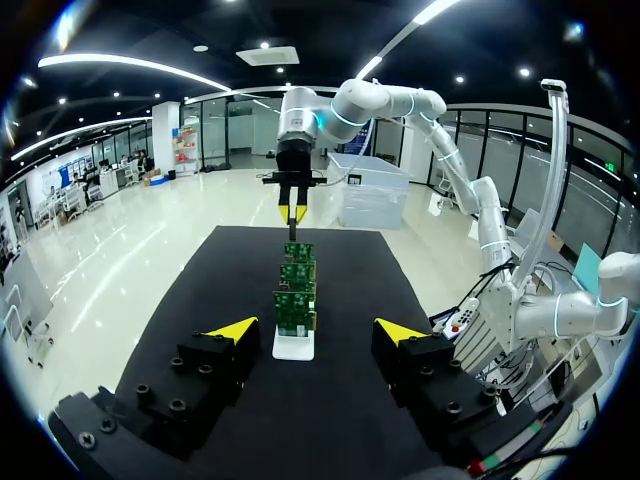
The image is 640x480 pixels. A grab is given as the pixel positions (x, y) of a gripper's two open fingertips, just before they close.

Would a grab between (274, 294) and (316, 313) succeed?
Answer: No

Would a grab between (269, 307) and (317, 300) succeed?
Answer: Yes

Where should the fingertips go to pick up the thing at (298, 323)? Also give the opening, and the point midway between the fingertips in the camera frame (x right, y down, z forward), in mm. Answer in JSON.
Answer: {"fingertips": [[267, 304], [321, 306]], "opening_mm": 88, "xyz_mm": [-45, 101, 329]}

